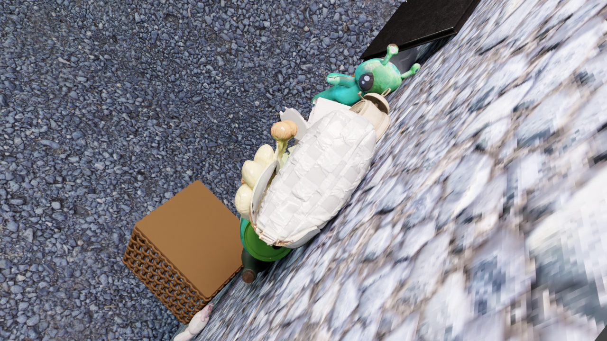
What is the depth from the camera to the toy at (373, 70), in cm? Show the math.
Edge pixels: (313, 100), (420, 66)
Real span parallel to the image plane ≈ 19.7 cm
Span in the image = √((420 - 313)² + (100 - 66)²) = 112 px
Focal length ≈ 440 px
Distance = focal length · real span / span in the image = 440 · 19.7 / 112 = 77.4 cm
